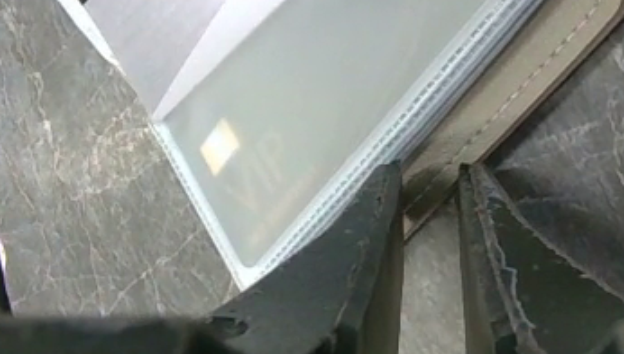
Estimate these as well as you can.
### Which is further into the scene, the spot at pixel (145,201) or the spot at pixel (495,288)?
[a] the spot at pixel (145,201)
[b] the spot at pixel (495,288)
a

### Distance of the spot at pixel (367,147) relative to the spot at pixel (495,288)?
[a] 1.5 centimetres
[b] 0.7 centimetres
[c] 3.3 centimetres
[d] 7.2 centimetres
d

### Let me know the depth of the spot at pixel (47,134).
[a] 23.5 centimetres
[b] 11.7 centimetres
a

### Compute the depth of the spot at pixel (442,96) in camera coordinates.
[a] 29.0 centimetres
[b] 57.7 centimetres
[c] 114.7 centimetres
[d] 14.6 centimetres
d

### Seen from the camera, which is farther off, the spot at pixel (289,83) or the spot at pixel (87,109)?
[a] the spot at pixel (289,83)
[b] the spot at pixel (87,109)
b

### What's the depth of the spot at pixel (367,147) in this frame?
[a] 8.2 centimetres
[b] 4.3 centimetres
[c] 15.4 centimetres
c

